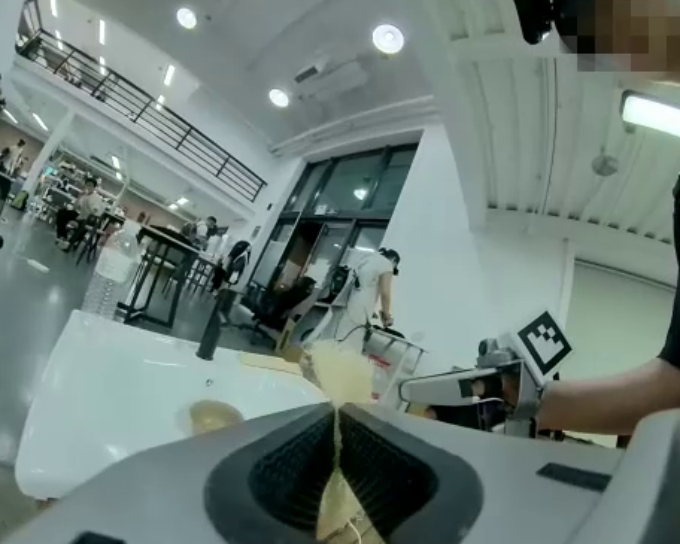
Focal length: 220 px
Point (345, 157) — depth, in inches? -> Looks like 211.6 in.
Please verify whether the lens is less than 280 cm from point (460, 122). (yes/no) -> yes
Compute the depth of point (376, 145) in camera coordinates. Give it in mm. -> Estimated at 4681 mm.
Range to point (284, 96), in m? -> I'd say 4.623 m.
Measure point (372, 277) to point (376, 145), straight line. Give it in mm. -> About 4008 mm.
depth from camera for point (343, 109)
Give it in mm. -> The depth is 4931 mm.
